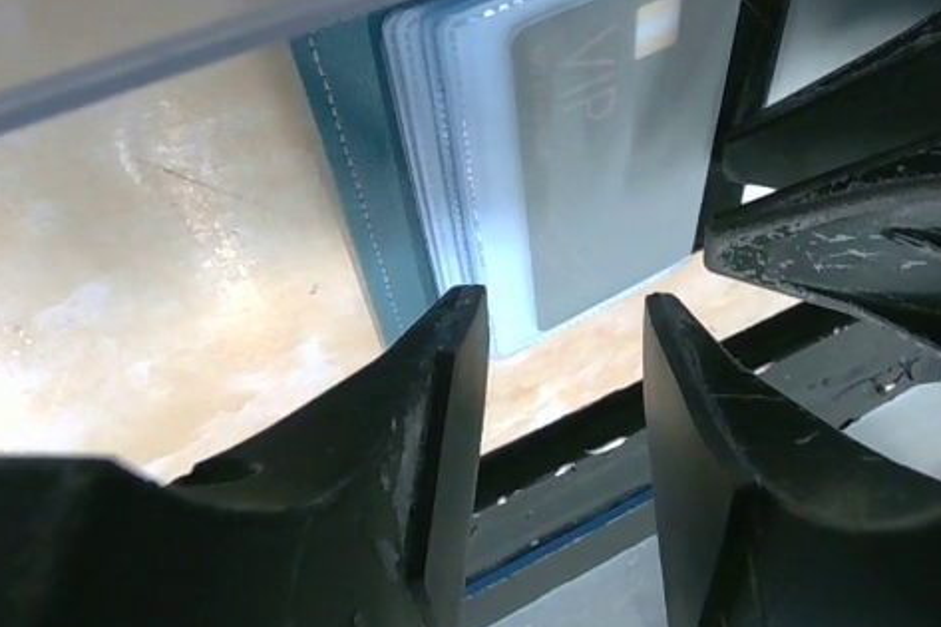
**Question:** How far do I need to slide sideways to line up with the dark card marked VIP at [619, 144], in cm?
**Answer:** 1.1 cm to the right.

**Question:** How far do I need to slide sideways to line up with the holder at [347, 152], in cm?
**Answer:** 3.5 cm to the left.

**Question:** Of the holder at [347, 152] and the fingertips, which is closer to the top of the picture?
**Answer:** The holder at [347, 152].

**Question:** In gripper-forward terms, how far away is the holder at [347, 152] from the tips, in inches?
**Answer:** 0.6 in.

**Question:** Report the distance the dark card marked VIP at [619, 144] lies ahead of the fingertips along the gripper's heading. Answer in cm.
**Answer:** 2.7 cm.

